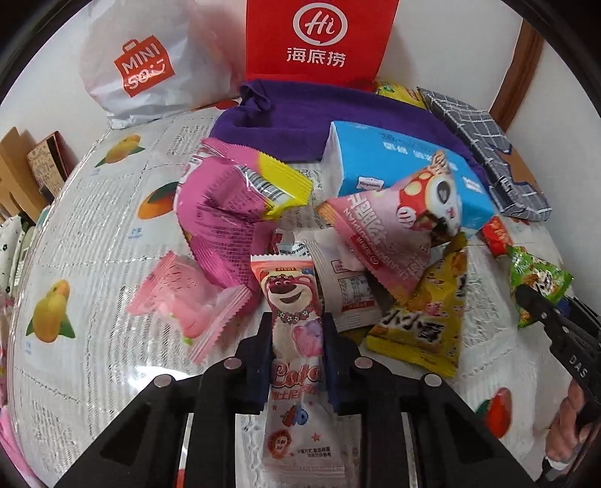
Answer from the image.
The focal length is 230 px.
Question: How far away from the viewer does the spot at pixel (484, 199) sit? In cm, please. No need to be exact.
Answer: 15 cm, roughly.

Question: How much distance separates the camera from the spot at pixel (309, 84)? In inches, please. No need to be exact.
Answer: Close to 12 in.

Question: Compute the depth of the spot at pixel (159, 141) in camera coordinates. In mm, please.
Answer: Depth: 238 mm.

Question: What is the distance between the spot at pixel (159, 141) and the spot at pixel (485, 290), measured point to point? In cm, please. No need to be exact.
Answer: Best guess: 42 cm.

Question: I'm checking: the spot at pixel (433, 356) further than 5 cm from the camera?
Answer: Yep.

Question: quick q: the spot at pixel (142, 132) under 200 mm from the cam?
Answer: Nope.

